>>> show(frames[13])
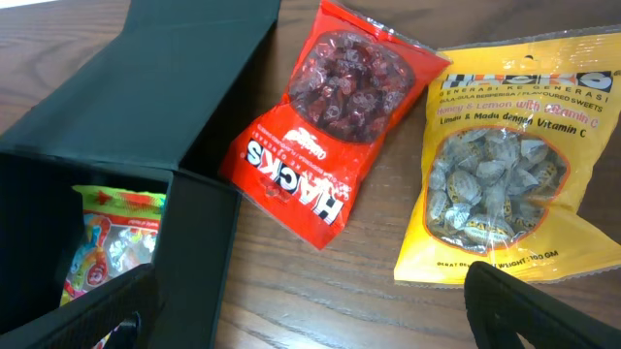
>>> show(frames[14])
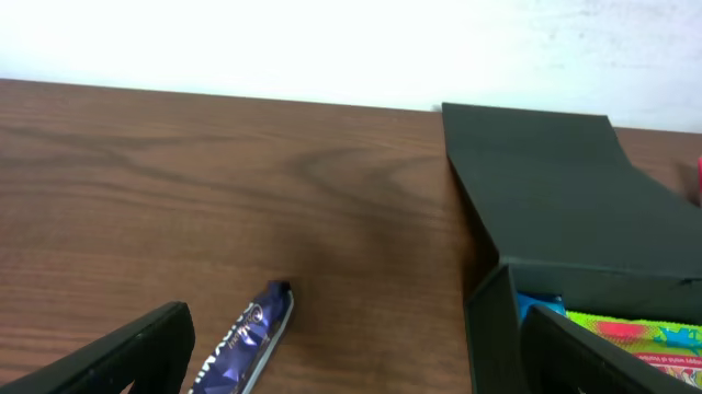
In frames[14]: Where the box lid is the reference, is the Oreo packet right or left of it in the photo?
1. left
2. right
1.

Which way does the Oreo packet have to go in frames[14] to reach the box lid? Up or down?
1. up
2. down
1.

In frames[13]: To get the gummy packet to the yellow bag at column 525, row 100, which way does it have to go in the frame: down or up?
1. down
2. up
2.

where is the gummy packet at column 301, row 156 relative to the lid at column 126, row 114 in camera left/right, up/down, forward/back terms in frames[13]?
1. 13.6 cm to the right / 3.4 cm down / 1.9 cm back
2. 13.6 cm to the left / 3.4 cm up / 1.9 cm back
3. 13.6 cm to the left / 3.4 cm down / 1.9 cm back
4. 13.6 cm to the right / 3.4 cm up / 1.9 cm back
1.

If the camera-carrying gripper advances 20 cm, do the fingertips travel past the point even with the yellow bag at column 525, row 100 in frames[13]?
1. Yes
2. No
1.

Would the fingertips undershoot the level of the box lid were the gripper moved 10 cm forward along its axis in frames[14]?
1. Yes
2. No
1.

